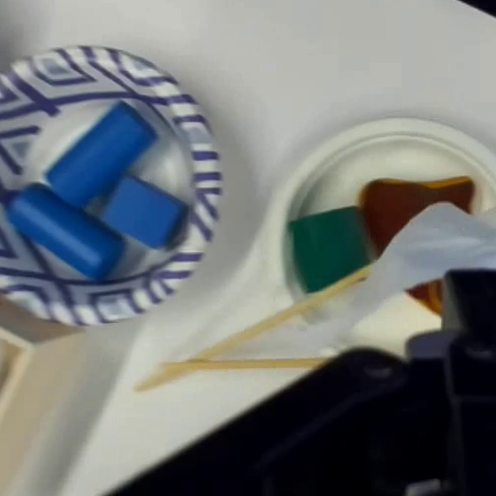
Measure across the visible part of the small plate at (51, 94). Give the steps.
Physical span ≈ 15.1 cm
Edges: (42, 52), (127, 317)
Span in pixels = √((127 − 42)² + (317 − 52)²) = 278 px
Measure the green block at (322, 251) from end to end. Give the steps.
Physical span ≈ 4.0 cm
Edges: (293, 258), (366, 241)
Span in pixels = √((366 − 293)² + (258 − 241)²) = 75 px
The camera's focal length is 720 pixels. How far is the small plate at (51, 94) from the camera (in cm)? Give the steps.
Depth = focal length × physical span / span in pixels = 720 × 15.1 / 278 = 39.1 cm
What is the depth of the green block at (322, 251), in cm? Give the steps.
Depth = focal length × physical span / span in pixels = 720 × 4.0 / 75 = 38.4 cm
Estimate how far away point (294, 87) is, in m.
0.419
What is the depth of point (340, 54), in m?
0.417
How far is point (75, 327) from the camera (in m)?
0.418
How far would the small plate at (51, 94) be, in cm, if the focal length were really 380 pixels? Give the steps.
Depth = focal length × physical span / span in pixels = 380 × 15.1 / 278 = 20.6 cm
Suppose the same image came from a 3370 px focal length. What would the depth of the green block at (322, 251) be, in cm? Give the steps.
Depth = focal length × physical span / span in pixels = 3370 × 4.0 / 75 = 179.7 cm
